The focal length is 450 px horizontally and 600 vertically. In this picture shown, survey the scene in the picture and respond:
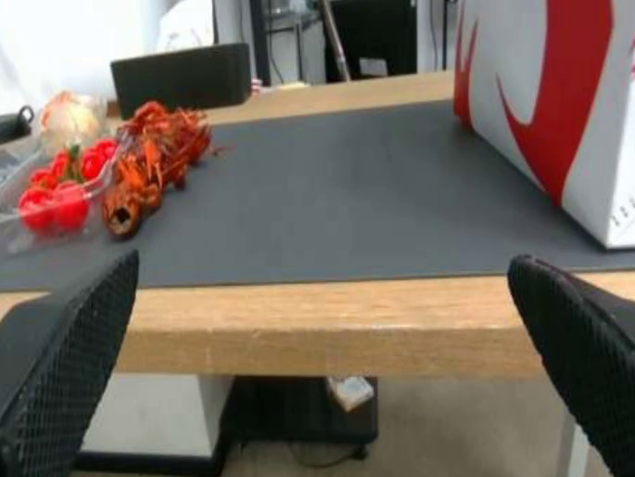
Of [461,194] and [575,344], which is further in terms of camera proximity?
[461,194]

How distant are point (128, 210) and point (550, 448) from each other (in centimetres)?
118.5

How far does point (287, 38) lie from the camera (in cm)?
188.3

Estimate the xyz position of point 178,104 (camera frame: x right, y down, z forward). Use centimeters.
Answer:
(-24.5, -17.7, 78.0)

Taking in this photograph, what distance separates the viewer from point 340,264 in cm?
26.9

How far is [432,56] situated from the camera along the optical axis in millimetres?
2667

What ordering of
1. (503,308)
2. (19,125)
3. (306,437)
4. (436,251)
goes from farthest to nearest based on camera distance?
(306,437), (19,125), (436,251), (503,308)

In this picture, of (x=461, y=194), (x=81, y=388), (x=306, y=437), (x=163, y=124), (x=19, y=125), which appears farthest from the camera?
(x=306, y=437)

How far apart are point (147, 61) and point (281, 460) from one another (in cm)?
83.5

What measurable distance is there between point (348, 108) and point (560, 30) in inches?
15.77

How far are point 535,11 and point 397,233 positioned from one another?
0.131 meters

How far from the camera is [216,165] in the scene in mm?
471

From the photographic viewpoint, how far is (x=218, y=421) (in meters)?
1.217

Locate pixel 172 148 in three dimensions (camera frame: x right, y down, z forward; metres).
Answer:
(-0.153, -0.072, 0.469)

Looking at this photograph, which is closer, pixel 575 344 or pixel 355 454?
pixel 575 344

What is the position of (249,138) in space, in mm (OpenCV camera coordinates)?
(-83, -91, 552)

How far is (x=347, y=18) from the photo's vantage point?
2.826m

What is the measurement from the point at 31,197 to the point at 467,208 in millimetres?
328

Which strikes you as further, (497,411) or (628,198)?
(497,411)

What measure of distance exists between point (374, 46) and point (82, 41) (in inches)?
84.95

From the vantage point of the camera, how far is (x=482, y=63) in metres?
0.372

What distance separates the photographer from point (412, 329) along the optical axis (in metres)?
0.213

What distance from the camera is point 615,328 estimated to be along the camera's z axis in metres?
0.090
